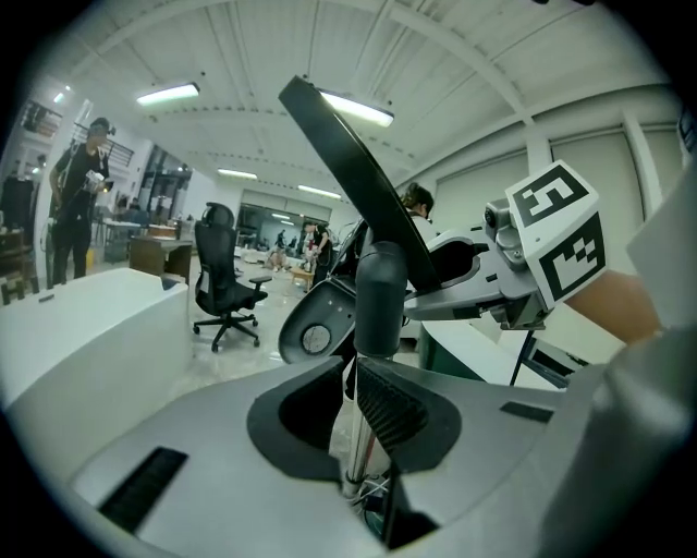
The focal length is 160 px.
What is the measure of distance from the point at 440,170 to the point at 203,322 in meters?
3.592

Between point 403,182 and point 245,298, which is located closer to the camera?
point 245,298

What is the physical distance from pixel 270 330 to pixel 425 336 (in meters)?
1.501

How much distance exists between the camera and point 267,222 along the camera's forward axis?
4.414 meters

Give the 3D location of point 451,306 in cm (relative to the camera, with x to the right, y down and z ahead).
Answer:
(8.6, 2.7, 12.8)

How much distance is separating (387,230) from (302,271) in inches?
131.47

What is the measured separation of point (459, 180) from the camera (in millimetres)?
1964

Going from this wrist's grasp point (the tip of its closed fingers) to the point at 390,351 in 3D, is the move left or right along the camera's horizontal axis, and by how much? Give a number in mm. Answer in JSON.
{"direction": "right", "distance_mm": 21}

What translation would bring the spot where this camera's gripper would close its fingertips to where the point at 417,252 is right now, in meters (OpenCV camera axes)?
(0.044, -0.071, 0.013)

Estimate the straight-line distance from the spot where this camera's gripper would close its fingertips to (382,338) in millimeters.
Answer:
17

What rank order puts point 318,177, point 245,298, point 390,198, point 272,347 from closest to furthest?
point 390,198
point 245,298
point 272,347
point 318,177

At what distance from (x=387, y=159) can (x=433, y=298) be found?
10.037 feet

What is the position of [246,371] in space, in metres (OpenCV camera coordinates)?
(-0.774, 0.711, 0.994)

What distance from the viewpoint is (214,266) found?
1.011m

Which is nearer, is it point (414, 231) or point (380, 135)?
point (414, 231)

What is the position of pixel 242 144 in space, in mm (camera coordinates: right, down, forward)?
(-2365, -2844, 2610)

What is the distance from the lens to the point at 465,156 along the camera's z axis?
1.680 metres

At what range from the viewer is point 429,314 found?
146 mm

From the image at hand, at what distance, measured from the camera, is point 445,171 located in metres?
2.097

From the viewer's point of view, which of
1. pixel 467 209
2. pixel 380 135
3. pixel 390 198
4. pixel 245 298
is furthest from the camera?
pixel 380 135

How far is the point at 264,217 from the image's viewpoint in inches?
172.01

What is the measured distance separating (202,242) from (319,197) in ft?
12.783

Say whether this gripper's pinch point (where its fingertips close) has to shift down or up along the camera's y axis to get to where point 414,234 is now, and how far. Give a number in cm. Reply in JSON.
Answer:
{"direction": "up", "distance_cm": 8.3}

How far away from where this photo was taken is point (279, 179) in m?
4.147

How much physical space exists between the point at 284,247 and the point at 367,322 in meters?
4.981

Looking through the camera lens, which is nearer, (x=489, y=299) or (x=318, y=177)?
(x=489, y=299)

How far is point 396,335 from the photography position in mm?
115
